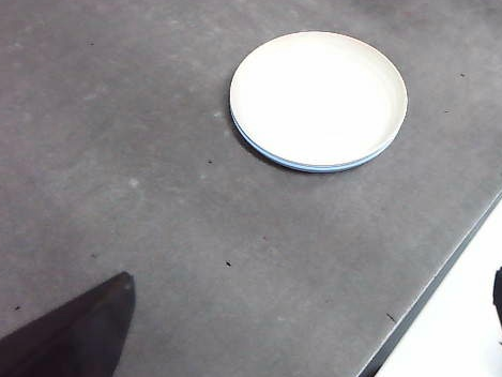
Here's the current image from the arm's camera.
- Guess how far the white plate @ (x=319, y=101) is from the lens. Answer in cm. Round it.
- 57 centimeters
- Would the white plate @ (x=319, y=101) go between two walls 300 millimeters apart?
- Yes
